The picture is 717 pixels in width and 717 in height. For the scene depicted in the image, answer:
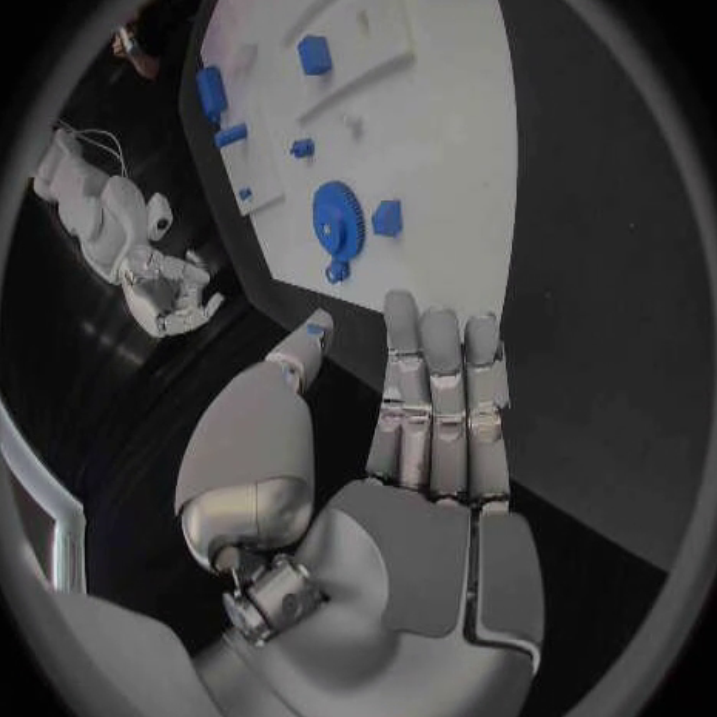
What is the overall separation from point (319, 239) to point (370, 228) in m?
0.05

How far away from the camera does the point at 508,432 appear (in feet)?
0.58

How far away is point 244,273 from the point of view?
20.46 inches

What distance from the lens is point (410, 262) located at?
0.522 feet

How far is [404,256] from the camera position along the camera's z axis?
0.16 metres

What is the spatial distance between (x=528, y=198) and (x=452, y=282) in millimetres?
73

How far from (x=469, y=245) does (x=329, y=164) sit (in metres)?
0.13

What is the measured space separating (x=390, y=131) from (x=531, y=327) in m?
0.14

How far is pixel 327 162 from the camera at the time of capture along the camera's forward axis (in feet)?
0.49

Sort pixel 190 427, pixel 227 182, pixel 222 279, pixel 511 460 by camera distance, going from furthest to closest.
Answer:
pixel 222 279 → pixel 190 427 → pixel 227 182 → pixel 511 460

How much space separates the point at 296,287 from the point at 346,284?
0.462 ft

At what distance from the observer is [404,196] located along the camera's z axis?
129mm

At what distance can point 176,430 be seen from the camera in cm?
73.8

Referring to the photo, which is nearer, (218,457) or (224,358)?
(218,457)

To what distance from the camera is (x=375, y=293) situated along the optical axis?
8.22 inches

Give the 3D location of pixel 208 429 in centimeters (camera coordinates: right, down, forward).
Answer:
(-5.4, 2.0, 6.2)

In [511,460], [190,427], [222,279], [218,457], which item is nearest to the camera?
[218,457]

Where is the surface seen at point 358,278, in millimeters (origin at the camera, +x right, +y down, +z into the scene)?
(0, -67, 212)

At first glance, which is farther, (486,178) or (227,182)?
(227,182)

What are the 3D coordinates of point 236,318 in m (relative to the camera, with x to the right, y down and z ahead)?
(-0.791, -0.212, 1.217)

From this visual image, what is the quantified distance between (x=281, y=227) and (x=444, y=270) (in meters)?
0.22

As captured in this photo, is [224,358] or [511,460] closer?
[511,460]

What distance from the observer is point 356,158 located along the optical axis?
0.13 meters
